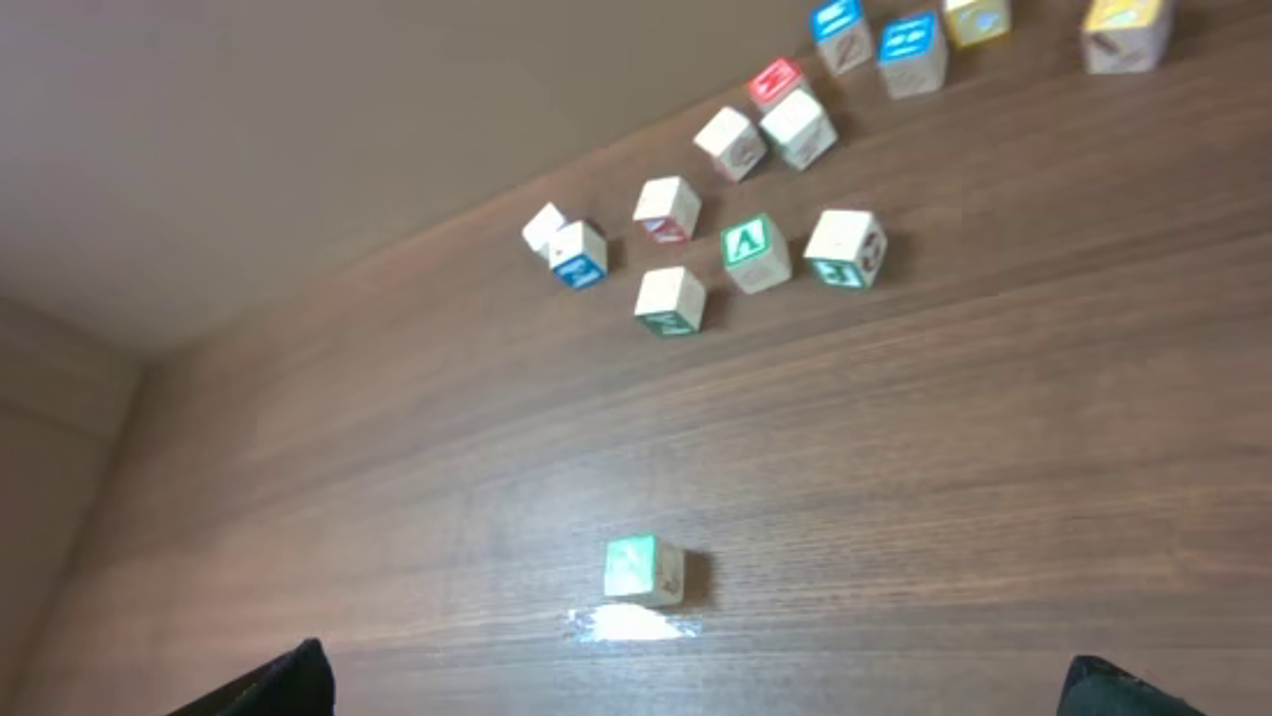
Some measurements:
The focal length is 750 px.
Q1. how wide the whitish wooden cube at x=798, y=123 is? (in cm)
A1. Approximately 3.5cm.

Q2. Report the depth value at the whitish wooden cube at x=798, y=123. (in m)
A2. Approximately 0.456m.

